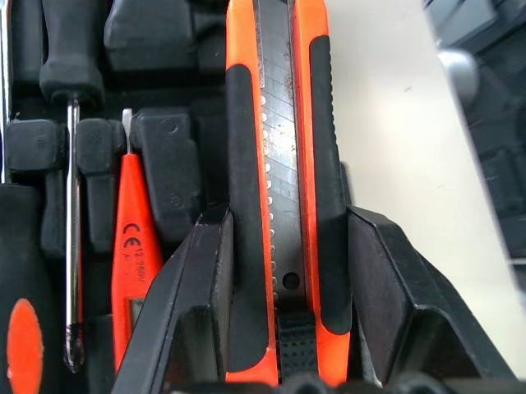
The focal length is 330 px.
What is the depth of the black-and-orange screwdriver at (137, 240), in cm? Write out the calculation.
Physical size ≈ 1.4 cm
Edge pixels: (115, 239), (157, 241)
Size in pixels = √((157 − 115)² + (241 − 239)²) = 42 px
Distance from the camera = focal length × physical size ÷ size in pixels = 330 × 1.4 ÷ 42 = 11.0 cm
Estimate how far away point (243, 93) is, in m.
0.101
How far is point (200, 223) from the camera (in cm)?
9.3
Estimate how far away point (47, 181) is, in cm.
11.1
